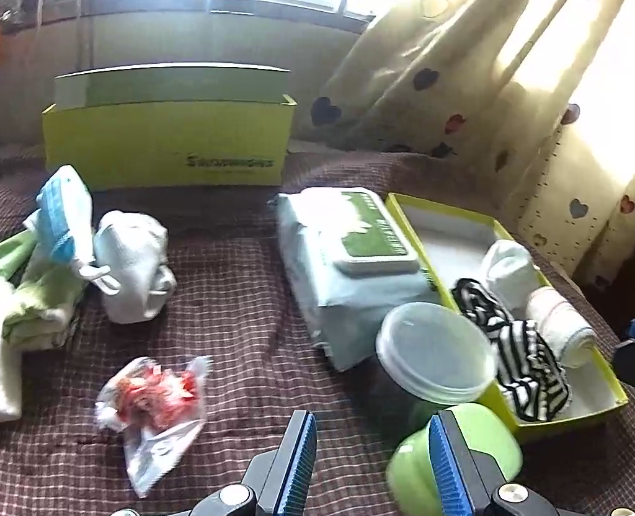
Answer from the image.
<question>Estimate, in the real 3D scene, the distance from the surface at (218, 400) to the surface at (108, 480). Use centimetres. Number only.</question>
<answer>8.2</answer>
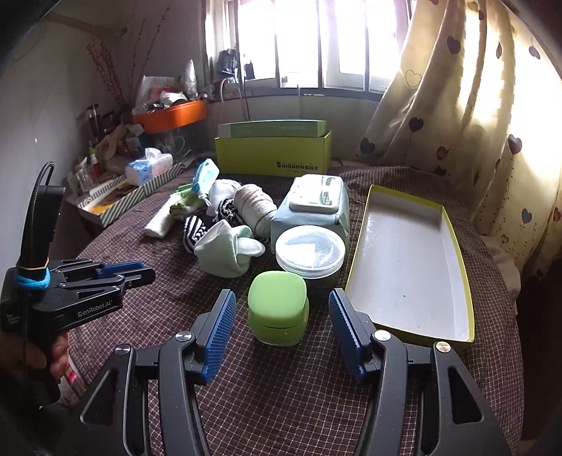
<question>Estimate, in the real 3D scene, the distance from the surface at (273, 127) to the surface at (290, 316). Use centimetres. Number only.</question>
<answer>40.3</answer>
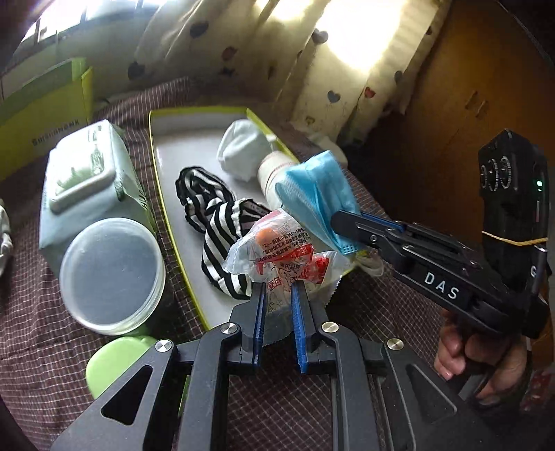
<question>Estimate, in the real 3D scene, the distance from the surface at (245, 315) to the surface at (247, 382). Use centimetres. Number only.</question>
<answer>8.2</answer>
